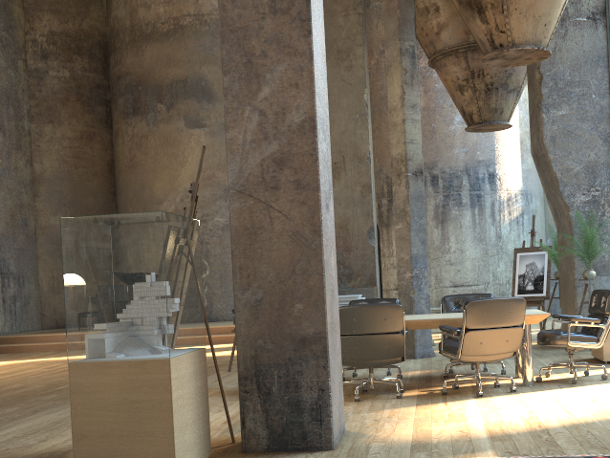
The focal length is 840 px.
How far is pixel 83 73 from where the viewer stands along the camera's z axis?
21270 millimetres

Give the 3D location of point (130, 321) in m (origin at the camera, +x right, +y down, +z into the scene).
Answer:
(-5.98, 3.21, 29.00)

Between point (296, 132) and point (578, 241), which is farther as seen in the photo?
point (578, 241)

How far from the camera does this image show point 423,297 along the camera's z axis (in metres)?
11.5

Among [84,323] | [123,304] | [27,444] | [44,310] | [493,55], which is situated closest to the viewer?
[27,444]

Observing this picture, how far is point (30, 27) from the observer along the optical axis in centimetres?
2067

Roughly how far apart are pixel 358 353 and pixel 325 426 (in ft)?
7.18

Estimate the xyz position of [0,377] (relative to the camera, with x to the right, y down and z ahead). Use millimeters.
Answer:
(-4329, 2117, 12032)

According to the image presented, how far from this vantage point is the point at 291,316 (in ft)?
18.0

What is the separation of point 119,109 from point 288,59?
1598cm

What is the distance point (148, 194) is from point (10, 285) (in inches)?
145

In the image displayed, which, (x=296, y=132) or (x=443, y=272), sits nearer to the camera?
(x=296, y=132)

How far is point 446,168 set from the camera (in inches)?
737

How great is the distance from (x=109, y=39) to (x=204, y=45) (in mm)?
3096

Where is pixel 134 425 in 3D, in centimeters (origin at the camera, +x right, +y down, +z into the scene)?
(-95, 110, 467)

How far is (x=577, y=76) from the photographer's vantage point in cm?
1160

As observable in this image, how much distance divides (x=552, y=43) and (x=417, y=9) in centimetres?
334

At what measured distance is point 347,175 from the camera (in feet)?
41.1

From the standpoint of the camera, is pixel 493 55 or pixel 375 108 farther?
pixel 375 108

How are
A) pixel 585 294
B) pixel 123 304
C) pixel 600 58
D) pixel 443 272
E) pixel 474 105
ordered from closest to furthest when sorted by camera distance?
pixel 585 294 → pixel 600 58 → pixel 474 105 → pixel 443 272 → pixel 123 304

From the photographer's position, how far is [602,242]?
1142 cm

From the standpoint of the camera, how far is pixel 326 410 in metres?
5.43

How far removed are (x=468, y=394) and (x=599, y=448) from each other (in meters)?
2.67
